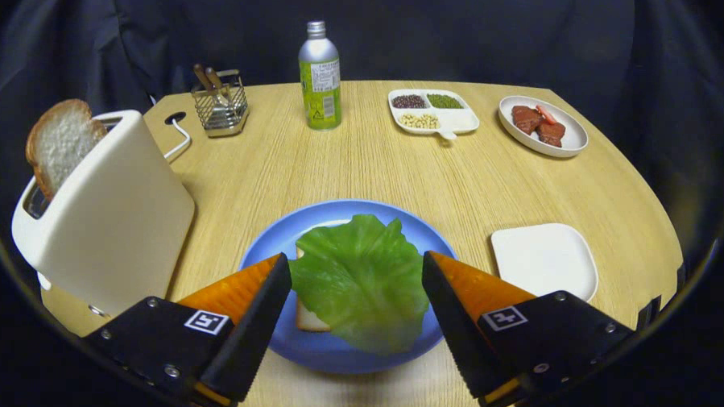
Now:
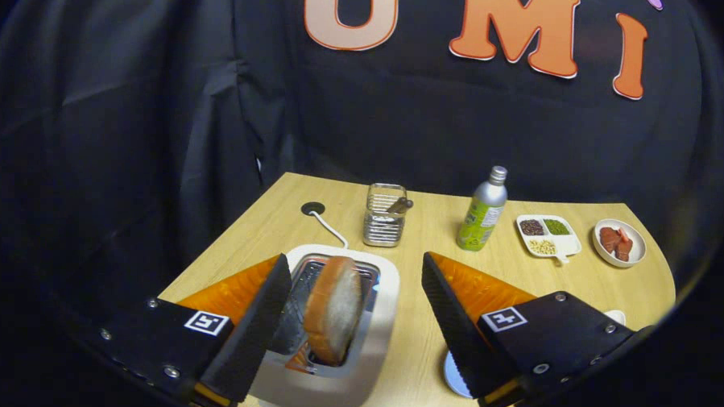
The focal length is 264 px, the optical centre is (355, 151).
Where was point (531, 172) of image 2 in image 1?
[412, 53]
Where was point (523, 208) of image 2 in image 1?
[403, 85]
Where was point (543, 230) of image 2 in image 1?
[423, 105]
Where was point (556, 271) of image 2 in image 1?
[441, 152]
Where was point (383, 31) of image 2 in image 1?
out of view
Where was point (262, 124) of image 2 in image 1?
[148, 64]
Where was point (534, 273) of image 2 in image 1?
[406, 153]
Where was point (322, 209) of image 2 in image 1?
[183, 117]
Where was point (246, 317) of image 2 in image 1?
on the gripper
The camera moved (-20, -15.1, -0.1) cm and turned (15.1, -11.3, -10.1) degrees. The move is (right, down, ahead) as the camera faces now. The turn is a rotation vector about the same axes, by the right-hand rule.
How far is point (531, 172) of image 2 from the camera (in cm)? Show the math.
Match in image 1: (412, 53)
Lens distortion: too large to triangulate
Estimated depth ≈ 64.8 cm
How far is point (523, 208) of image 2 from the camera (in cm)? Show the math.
Match in image 1: (403, 85)
Lens distortion: too large to triangulate
Estimated depth ≈ 58.1 cm
